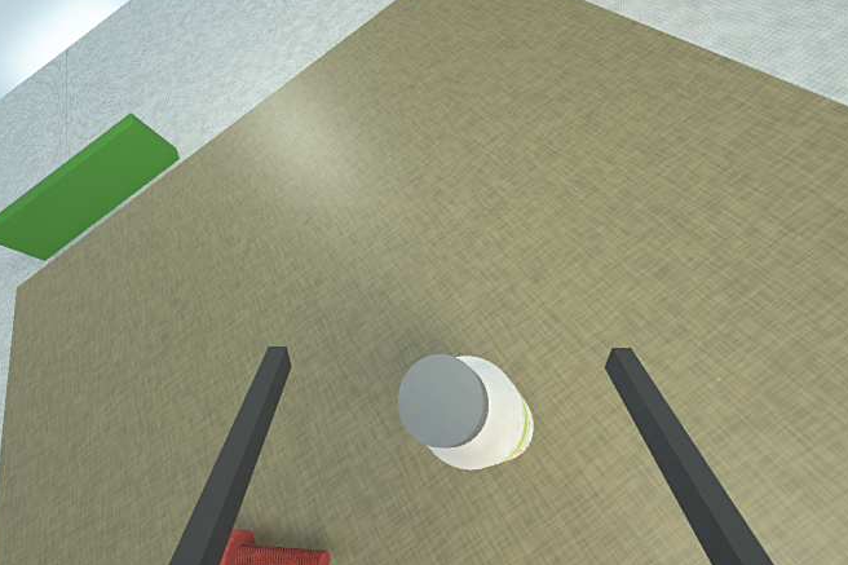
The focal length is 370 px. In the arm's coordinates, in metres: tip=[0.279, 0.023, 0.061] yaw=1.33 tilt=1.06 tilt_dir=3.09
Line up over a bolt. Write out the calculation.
Bolt: at (266, 557)
Spot straight below the gripper: (454, 362)
Offset right in the picture ~ -0.162 m
Offset up in the picture ~ -0.093 m
Picture right, in the arm's axes = (cos(yaw), sin(yaw)) = (cos(1.33), sin(1.33)) = (0.238, 0.971)
Picture up, in the arm's axes = (-sin(yaw), cos(yaw)) = (-0.971, 0.238)
Move = offset right * picture right + offset up * picture up = -0.162 * (0.238, 0.971) + (-0.093) * (-0.971, 0.238) = (0.052, -0.179) m
New position = tip + move = (0.279, 0.023) + (0.052, -0.179) = (0.331, -0.156) m
Length of the move = sqrt(0.052**2 + (-0.179)**2) = 0.186 m
Already lined up (within 0.02 m)? 0.186 >= 0.02, so no
